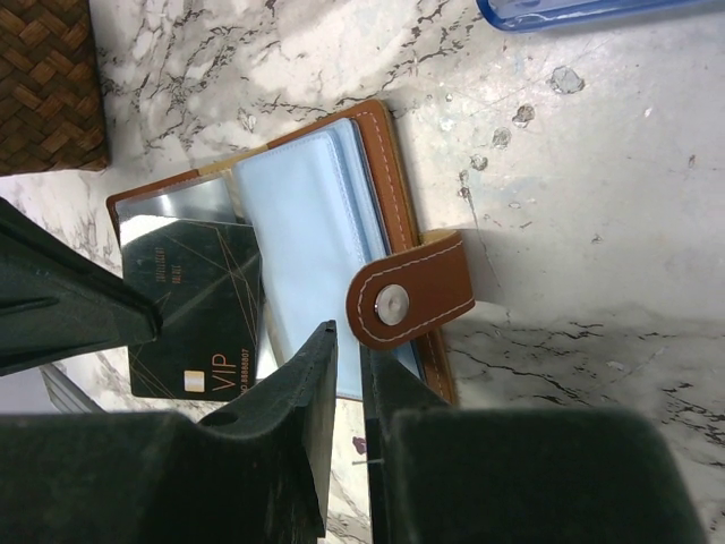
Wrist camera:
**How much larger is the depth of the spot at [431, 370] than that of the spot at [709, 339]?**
Something like 4.8 centimeters.

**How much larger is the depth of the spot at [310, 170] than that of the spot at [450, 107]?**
Something like 2.4 centimeters.

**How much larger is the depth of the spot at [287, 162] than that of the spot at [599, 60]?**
Something like 5.5 centimeters.

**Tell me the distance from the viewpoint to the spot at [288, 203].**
15.4 centimeters, roughly.

